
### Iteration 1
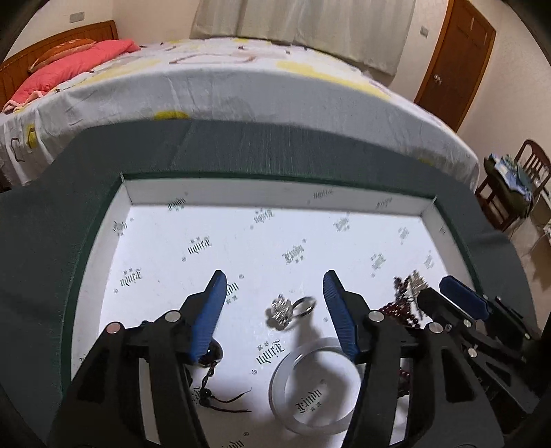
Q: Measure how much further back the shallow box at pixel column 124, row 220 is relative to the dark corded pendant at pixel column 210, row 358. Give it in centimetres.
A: Approximately 4.7 cm
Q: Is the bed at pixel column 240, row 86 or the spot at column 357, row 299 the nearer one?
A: The spot at column 357, row 299
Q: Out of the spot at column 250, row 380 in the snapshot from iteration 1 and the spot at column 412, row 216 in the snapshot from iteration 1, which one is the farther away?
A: The spot at column 412, row 216 in the snapshot from iteration 1
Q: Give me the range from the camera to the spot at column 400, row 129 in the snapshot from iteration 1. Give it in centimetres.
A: Approximately 36.0 cm

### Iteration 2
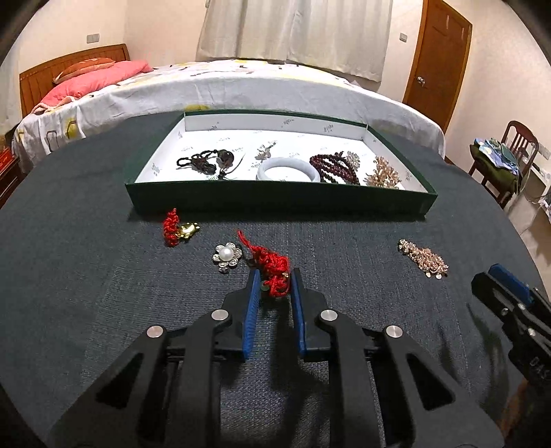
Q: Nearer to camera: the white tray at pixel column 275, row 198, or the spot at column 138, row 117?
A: The white tray at pixel column 275, row 198

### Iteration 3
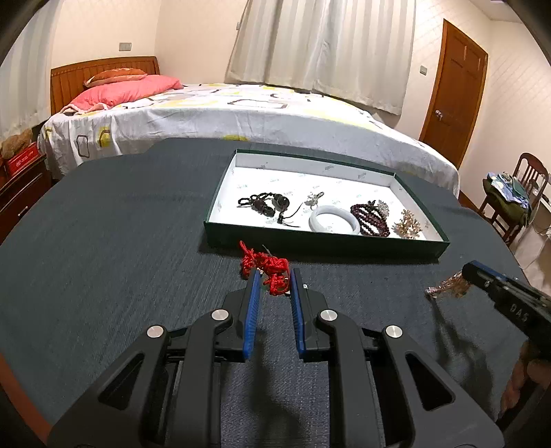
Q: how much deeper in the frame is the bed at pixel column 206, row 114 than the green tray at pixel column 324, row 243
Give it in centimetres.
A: Approximately 35.2 cm
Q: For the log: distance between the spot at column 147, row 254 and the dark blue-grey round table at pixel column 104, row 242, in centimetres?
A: Approximately 7.4 cm
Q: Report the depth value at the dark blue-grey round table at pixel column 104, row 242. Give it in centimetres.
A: Approximately 20.1 cm

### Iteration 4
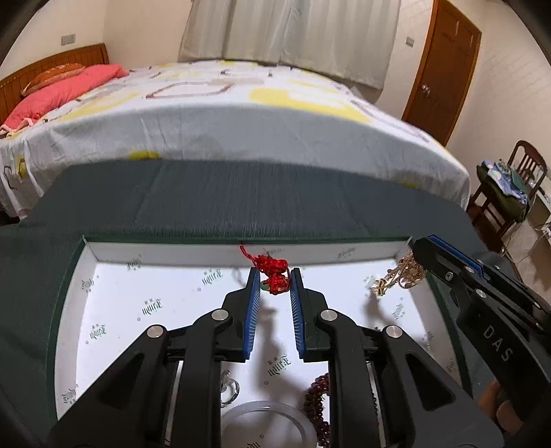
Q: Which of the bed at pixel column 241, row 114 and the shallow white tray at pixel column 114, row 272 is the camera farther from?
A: The bed
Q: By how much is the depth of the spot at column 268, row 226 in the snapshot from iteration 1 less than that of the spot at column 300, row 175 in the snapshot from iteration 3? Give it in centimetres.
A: 20.9 cm
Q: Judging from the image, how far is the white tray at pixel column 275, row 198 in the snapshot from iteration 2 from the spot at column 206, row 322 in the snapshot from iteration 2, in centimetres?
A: Approximately 12.4 cm
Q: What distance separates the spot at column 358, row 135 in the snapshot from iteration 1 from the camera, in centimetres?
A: Approximately 37.1 cm
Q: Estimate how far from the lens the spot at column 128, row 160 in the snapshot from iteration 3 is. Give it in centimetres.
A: Approximately 36.9 cm
